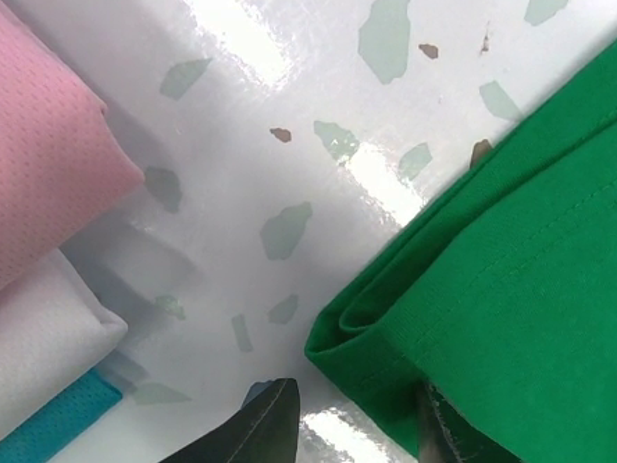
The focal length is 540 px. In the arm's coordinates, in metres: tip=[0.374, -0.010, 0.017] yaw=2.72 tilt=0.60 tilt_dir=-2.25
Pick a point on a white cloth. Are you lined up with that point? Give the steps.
White cloth: at (2, 364)
Where the gripper would land if lowered vertically: (354, 389)
Offset right in the picture ≈ -0.069 m
Offset up in the picture ≈ 0.025 m
Picture right, in the arm's axes = (cos(yaw), sin(yaw)) = (cos(2.72), sin(2.72)) = (-0.912, 0.409)
Picture up, in the arm's axes = (-sin(yaw), cos(yaw)) = (-0.409, -0.912)
Move = offset right · picture right + offset up · picture up = -0.069 · (-0.912, 0.409) + 0.025 · (-0.409, -0.912) = (0.053, -0.051) m
Target = tip + move = (0.374, -0.010) + (0.053, -0.051) = (0.427, -0.061) m
Distance to move = √(0.053² + (-0.051)²) = 0.074 m
Lined up (within 0.02 m)? 0.074 ≥ 0.02, so no
